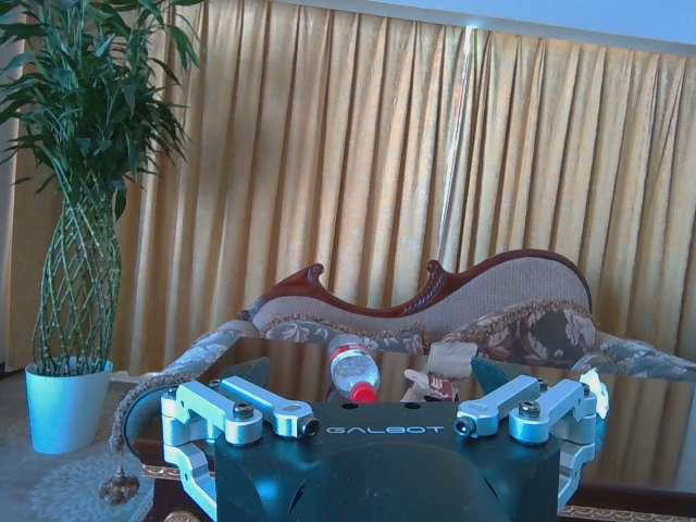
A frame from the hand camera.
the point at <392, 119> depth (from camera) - 2.54 m
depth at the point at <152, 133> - 2.11 m
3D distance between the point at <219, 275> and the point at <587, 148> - 2.38 m
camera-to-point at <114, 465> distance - 1.66 m
